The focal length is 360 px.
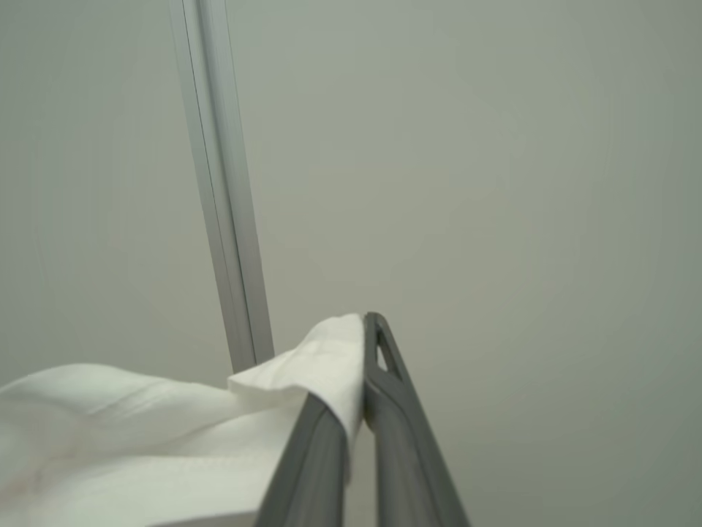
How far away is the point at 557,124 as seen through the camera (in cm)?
36.6

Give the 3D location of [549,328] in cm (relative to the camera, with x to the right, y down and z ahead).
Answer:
(22.3, 7.3, 39.7)

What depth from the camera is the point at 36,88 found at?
417 mm

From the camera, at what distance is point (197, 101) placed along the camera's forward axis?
1.322ft

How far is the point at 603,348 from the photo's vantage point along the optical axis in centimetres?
39.3

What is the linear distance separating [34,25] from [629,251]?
69.3 centimetres

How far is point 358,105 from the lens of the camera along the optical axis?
38.7 cm

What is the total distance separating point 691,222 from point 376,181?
32.9 centimetres

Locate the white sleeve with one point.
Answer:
(143, 431)

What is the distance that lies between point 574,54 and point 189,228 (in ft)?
1.449

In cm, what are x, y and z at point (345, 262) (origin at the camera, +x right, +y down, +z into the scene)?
(-0.6, -0.1, 41.5)

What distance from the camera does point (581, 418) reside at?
1.339ft

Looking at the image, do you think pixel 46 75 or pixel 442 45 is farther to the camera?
pixel 46 75

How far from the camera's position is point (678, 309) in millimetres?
376

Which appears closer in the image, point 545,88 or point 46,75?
point 545,88

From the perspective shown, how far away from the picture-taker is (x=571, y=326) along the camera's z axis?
0.394 m

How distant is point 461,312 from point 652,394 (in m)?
0.243
